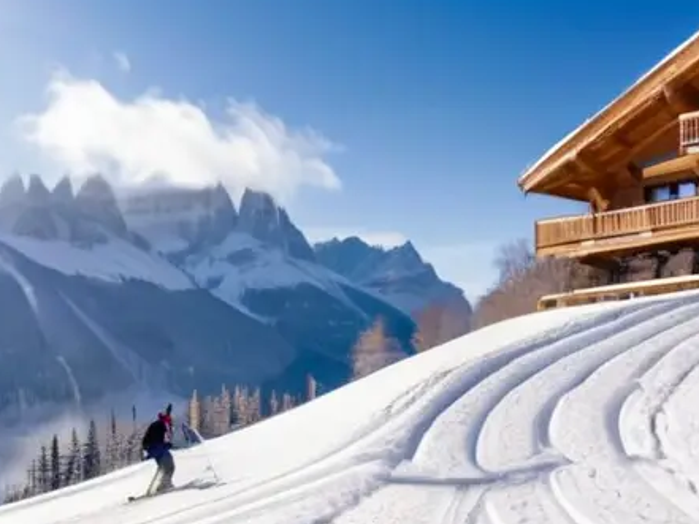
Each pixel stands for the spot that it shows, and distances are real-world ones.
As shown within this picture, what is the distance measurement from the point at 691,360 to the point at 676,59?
15601 millimetres

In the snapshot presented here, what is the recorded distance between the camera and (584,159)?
101 ft

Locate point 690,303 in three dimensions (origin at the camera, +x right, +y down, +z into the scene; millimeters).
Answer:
(8706, 1031, 21339)

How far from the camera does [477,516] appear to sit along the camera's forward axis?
907cm

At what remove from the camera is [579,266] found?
34.8 metres

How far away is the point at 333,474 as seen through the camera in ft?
37.8

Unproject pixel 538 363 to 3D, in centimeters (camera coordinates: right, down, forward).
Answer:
(388, 209, 1703)

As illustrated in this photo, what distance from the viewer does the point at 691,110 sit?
28.6 metres

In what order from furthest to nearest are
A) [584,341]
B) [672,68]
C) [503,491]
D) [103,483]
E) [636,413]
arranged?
1. [672,68]
2. [584,341]
3. [103,483]
4. [636,413]
5. [503,491]

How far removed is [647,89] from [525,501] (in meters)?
22.4

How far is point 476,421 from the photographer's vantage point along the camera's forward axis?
13.7 metres

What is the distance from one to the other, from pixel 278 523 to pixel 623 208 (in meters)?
25.3

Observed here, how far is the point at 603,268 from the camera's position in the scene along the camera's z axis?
31.5 m

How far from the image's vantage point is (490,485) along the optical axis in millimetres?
10381

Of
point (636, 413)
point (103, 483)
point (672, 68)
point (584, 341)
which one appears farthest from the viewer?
point (672, 68)

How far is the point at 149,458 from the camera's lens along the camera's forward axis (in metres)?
14.6

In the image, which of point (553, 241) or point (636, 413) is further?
point (553, 241)

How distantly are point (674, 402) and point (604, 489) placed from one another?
386 cm

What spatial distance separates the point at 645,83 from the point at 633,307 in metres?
10.4

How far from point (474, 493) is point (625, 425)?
11.7ft

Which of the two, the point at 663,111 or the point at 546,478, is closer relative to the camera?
the point at 546,478

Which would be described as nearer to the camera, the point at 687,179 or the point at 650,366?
the point at 650,366

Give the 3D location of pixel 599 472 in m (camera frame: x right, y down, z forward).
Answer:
(3.12, 2.64, 10.44)
